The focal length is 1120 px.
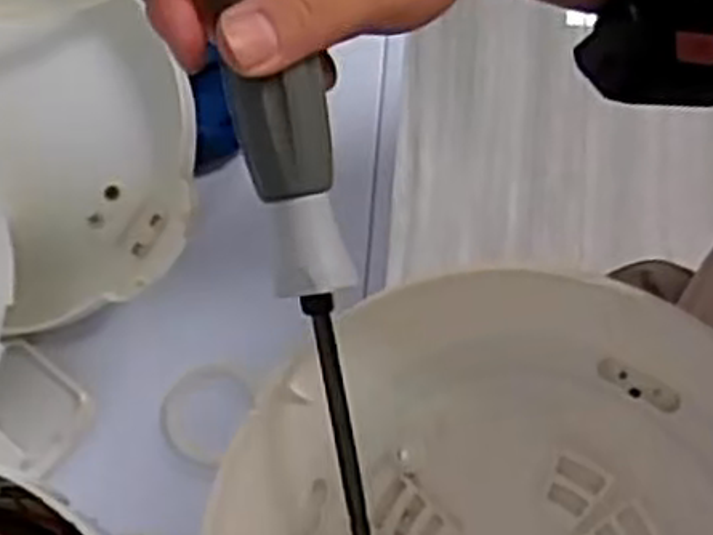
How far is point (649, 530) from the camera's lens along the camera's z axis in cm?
35.8

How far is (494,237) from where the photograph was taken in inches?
70.07

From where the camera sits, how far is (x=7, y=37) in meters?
0.59

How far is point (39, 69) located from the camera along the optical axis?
0.62 m

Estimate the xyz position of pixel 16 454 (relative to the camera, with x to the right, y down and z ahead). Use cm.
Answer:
(-17.6, 9.6, 57.7)

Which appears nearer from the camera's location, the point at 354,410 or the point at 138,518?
the point at 354,410

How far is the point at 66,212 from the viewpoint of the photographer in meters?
0.59

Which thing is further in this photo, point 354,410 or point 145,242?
point 145,242

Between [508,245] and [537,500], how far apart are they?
141.5 centimetres

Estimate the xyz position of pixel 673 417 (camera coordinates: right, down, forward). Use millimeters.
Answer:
(100, 47, 366)

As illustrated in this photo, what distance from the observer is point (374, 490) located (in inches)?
15.57

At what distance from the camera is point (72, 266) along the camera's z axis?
0.58 metres

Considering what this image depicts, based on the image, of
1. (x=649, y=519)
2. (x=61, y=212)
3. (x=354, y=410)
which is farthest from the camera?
(x=61, y=212)

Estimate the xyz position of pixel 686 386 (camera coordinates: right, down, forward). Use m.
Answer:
(0.104, 0.038, 0.365)

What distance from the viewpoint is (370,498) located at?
39.6 centimetres

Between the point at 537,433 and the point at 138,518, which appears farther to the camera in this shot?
the point at 138,518

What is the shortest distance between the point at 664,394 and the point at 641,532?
0.04m

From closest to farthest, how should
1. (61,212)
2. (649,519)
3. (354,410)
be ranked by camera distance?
(649,519)
(354,410)
(61,212)

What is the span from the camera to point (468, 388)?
388mm

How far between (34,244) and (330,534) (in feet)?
0.84

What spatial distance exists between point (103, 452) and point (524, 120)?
4.106ft

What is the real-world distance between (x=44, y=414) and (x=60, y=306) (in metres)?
0.06

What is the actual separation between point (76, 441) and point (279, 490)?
0.21 m
